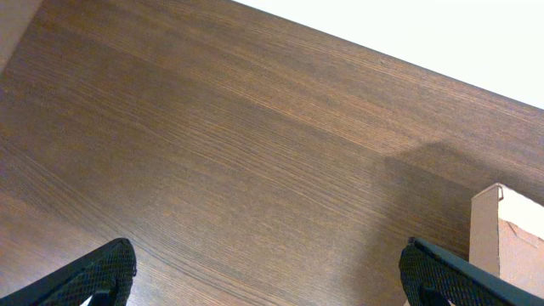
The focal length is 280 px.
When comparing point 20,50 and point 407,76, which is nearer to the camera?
point 407,76

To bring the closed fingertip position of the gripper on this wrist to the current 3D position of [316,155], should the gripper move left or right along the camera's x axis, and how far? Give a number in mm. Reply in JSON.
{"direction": "right", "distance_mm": 64}

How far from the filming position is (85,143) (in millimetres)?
430

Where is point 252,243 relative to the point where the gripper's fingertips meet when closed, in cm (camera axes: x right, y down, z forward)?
(-3.0, 9.4, 29.7)

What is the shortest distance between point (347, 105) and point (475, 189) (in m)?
0.217

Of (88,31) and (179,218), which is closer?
(179,218)

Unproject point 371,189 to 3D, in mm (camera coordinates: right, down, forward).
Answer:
(140, 52, 396)

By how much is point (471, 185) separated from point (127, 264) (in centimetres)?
44.6

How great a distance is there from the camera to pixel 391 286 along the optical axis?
37.4cm

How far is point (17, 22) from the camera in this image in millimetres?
458

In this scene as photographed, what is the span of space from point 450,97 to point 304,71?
22.3 centimetres

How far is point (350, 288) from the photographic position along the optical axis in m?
0.376

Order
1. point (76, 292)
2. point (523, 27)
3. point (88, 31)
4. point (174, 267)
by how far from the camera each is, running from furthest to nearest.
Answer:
1. point (88, 31)
2. point (174, 267)
3. point (523, 27)
4. point (76, 292)

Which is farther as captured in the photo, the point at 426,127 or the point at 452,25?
the point at 426,127

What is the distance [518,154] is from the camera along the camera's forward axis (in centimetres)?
39.4

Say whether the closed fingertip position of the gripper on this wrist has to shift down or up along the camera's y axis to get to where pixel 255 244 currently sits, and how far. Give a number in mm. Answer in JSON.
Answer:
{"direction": "down", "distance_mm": 95}

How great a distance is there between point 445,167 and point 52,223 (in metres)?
0.589

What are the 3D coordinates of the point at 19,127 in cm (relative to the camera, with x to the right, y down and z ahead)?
(-41.0, -4.2, 44.0)

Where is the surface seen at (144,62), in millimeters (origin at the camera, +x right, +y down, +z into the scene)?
(-212, -149, 447)

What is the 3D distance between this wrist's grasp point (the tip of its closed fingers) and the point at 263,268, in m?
0.318

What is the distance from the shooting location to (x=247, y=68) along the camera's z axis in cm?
43.6

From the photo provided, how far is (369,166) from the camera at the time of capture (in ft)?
1.318

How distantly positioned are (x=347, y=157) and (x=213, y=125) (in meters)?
0.207

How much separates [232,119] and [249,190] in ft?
0.367

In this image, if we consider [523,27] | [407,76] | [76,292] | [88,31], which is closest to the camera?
[76,292]

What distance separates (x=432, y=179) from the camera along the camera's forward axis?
1.293ft

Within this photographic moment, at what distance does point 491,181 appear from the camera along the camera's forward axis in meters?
0.390
